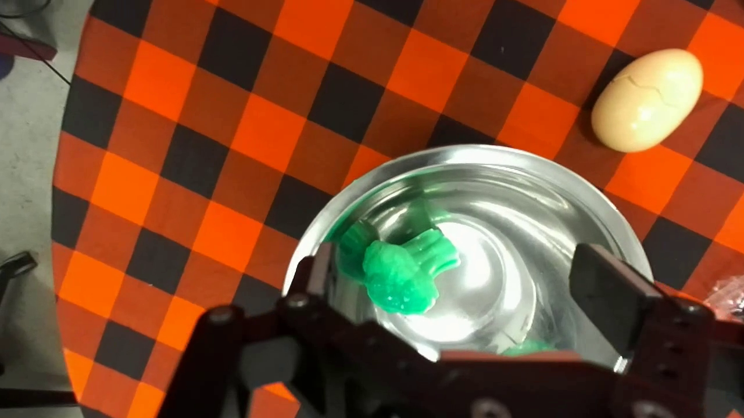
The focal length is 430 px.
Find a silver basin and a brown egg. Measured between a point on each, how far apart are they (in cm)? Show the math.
Silver basin: pixel (476, 153), depth ≈ 21.0 cm
Brown egg: pixel (648, 100), depth ≈ 23.9 cm
Gap across the image ≈ 10.8 cm
Depth gap = 23.9 − 21.0 = 2.9 cm
Total distance = √(gap across the image² + depth gap²) = √(10.8² + 2.9²) = 11.2 cm
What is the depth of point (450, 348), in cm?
30.6
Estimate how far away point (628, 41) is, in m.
0.268
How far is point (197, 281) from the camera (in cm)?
32.2
